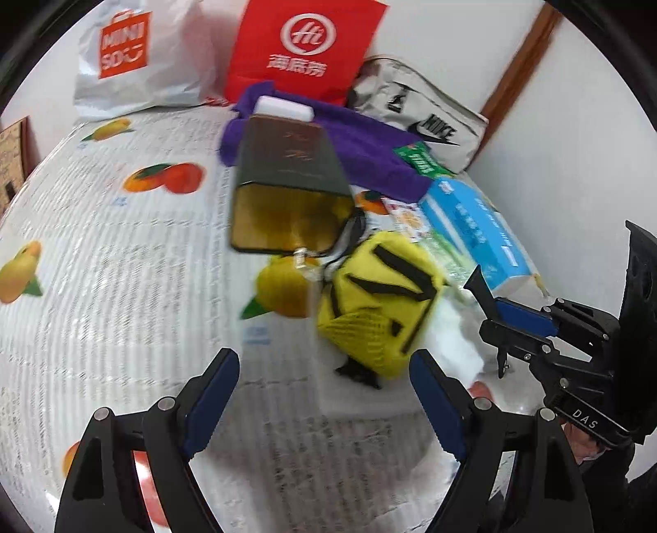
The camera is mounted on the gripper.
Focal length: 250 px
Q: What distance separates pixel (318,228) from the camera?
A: Pixel (318,228) lies at roughly 17.3 centimeters from the camera.
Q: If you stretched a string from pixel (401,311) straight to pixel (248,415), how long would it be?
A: The vector from pixel (401,311) to pixel (248,415) has a length of 11.3 centimeters.
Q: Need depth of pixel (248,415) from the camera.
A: Pixel (248,415) lies at roughly 11.8 centimeters from the camera.
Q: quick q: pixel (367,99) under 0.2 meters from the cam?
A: No
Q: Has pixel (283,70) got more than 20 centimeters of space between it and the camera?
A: Yes
